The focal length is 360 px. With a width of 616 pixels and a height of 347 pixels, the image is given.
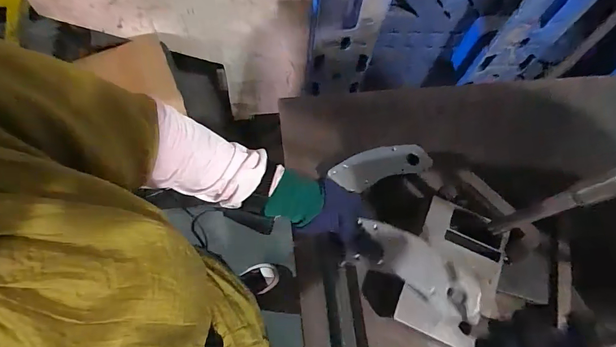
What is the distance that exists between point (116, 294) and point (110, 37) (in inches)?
37.04

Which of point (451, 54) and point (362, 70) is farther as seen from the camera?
point (451, 54)

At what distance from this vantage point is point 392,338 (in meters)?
0.523

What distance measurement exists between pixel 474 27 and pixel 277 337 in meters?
1.145

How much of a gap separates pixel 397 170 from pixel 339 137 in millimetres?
152

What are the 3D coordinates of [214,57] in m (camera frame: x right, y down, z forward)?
(-0.279, -0.346, 1.069)

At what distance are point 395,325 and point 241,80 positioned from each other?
0.941 metres

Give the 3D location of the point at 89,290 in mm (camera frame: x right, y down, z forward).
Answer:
(-126, 68, 206)

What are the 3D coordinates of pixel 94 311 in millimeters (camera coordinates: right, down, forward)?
(-122, 79, 205)

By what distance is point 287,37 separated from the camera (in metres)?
1.010

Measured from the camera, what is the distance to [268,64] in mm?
1109

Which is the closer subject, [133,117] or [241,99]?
[133,117]

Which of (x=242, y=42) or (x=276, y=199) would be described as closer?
(x=276, y=199)

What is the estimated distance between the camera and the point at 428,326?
1.496 feet

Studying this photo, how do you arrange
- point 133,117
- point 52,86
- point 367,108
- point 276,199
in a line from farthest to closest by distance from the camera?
point 367,108
point 276,199
point 133,117
point 52,86

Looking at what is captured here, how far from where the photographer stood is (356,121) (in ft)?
2.424

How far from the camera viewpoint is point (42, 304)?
0.186 metres

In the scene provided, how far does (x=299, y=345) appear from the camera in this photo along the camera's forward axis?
124.2 centimetres

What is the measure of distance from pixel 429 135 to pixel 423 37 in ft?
1.304

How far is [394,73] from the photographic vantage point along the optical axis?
1114 millimetres

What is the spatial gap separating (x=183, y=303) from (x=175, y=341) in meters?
0.030

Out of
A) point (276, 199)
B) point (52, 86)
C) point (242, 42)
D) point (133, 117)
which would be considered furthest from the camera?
point (242, 42)

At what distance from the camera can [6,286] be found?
177 mm
